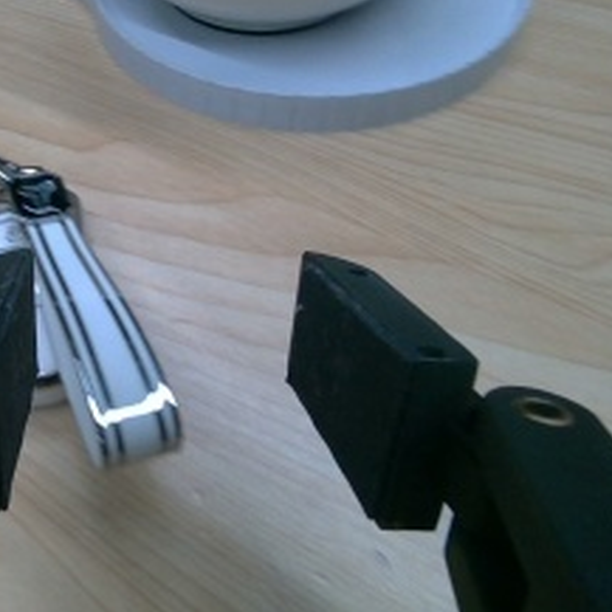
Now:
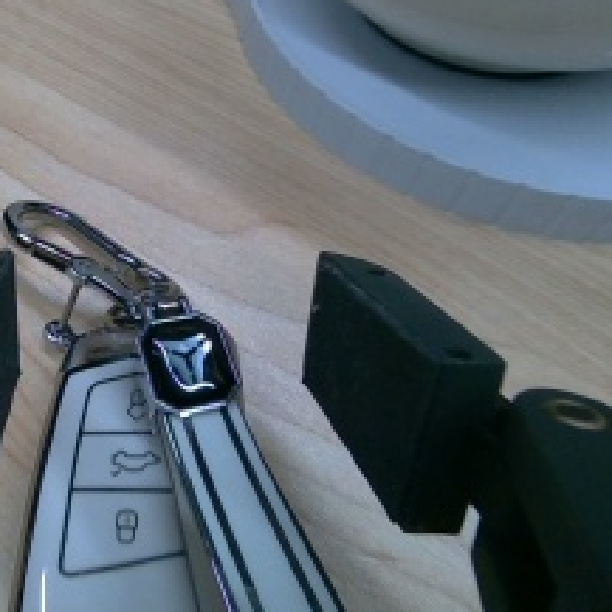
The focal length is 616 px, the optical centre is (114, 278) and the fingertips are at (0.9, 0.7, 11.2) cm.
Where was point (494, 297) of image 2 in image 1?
[260, 168]
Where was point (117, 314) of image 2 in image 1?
[0, 193]
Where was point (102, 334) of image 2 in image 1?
out of view
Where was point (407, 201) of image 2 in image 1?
[206, 119]
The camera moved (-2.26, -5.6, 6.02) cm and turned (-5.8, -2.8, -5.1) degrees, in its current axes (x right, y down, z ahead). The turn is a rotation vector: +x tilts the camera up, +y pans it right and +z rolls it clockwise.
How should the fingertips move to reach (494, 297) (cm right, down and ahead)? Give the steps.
Match in image 1: (260, 168)
Lens distortion: small
With the camera's turn undone = (260, 168) rotated by (5.8, 2.8, 5.1) degrees = (308, 116)
Disparity in x = 308 − 494 = -186 px
Pixels from centre = 308 − 114 = 194 px
Depth = (focal length × move right − pixels from centre × move ahead) / disparity = (616 × (-2.26) − 194 × 6.02) / (-186) = (-1392.16 − 1167.88) / (-186) = -2560.04 / (-186) = 13.8 cm
Right of the camera = (x − centre x) × depth / focal length = (494 − 114) × 13.8 / 616 = 8.5 cm
Down from the camera = (y − centre y) × depth / focal length = (297 − 278) × 13.8 / 616 = 0.4 cm
Offset = (right, down, depth) − fingertips = (8.5, 0.4, 13.8) − (0.9, 0.7, 11.2) = (7.6, -0.3, 2.6) cm
Between the fingers? no
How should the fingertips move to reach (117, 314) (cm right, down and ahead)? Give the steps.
Match in image 1: (0, 193)
Lens distortion: small
With the camera's turn undone = (0, 193) rotated by (5.8, 2.8, 5.1) degrees = (40, 121)
Disparity in y = 121 − 314 = -193 px
Pixels from centre = 121 − 278 = -157 px
Depth = (focal length × move down − pixels from centre × move ahead) / disparity = (616 × (-5.6) − (-157) × 6.02) / (-193) = (-3449.6 − (-945.14)) / (-193) = -2504.46 / (-193) = 13.0 cm
Right of the camera = (x − centre x) × depth / focal length = (117 − 114) × 13.0 / 616 = 0.1 cm
Down from the camera = (y − centre y) × depth / focal length = (314 − 278) × 13.0 / 616 = 0.8 cm
Offset = (right, down, depth) − fingertips = (0.1, 0.8, 13.0) − (0.9, 0.7, 11.2) = (-0.8, 0.1, 1.8) cm
Between the fingers? no
